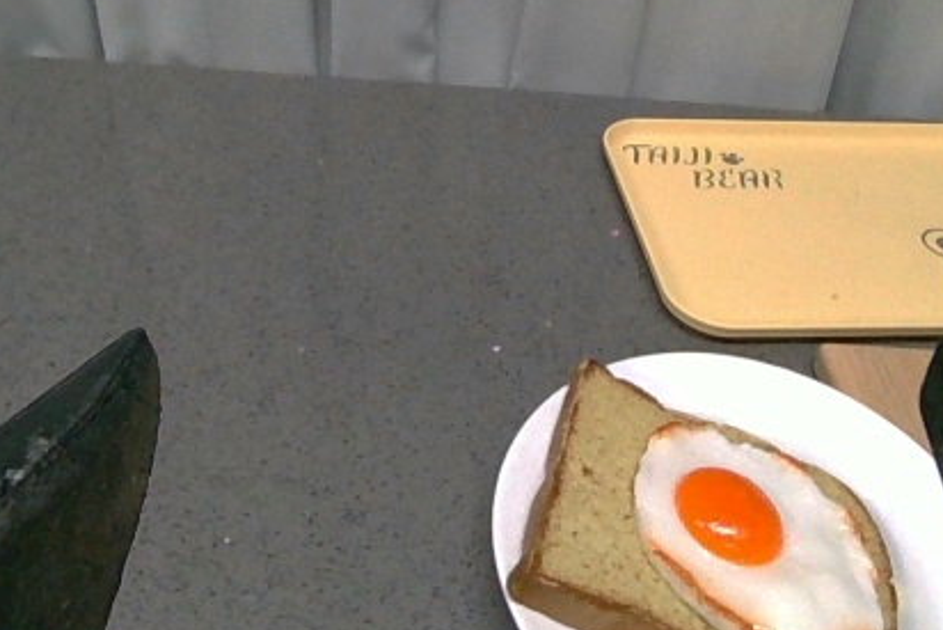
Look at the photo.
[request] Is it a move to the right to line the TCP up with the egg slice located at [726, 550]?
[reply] yep
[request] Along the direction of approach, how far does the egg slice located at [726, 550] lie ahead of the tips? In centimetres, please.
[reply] 15
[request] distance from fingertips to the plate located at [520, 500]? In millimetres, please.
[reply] 290
